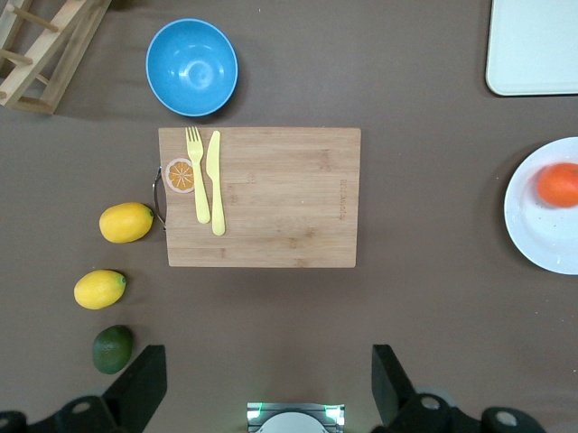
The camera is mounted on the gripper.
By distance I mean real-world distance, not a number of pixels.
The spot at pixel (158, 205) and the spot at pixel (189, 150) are 11 cm apart.
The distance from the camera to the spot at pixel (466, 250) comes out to 62 cm.
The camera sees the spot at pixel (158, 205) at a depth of 60 cm.
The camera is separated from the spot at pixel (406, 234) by 61 cm.
